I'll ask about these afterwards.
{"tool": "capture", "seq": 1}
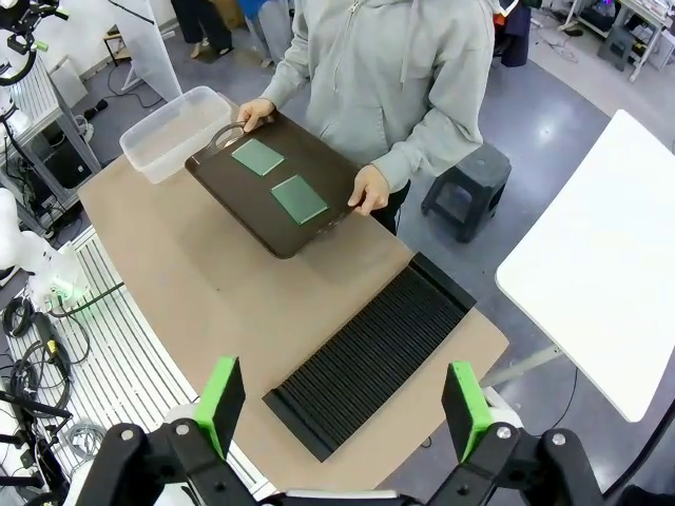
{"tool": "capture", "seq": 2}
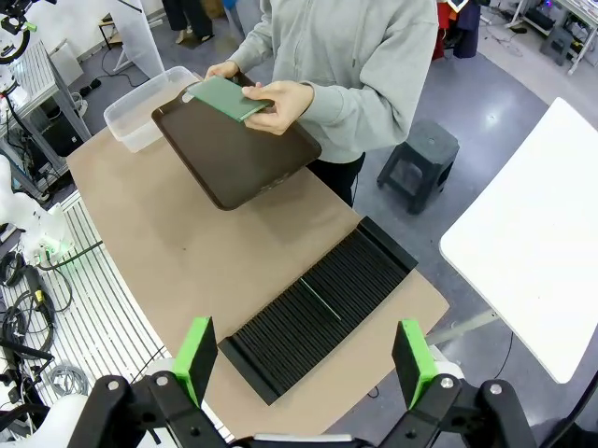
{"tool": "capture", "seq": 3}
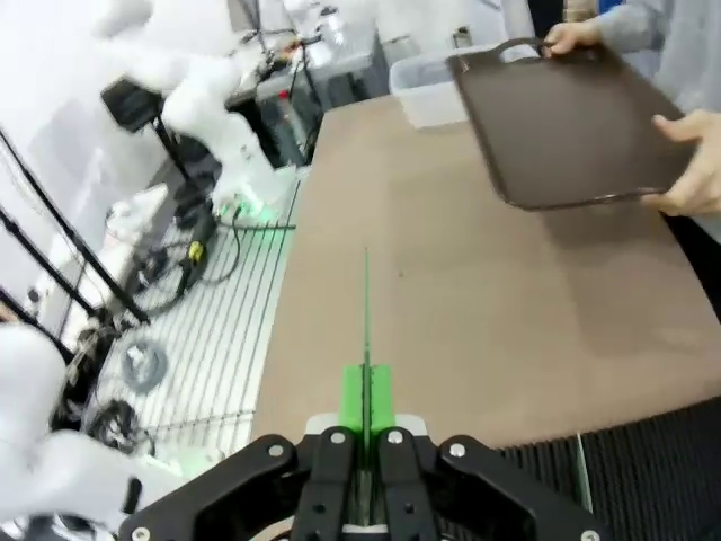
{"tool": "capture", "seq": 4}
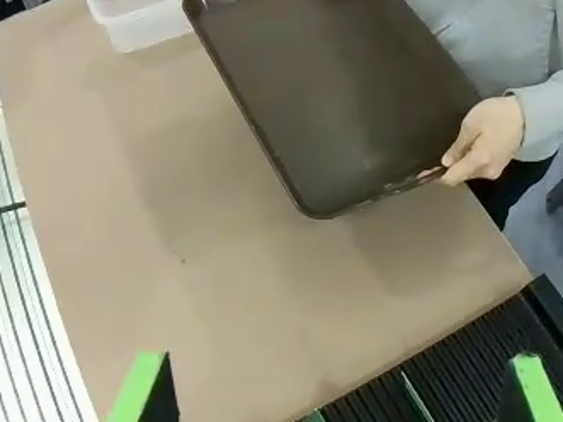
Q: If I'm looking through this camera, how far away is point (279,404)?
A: Approximately 28.4 in.
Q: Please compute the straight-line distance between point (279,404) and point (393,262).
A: Approximately 9.5 in.
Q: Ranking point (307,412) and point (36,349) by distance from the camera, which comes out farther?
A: Point (36,349).
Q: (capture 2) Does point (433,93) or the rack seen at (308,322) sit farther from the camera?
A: Point (433,93).
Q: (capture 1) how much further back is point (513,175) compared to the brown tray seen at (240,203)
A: Approximately 52.7 in.
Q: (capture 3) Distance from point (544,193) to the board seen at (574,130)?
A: Approximately 5.3 in.
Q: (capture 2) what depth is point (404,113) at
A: Approximately 25.8 in.
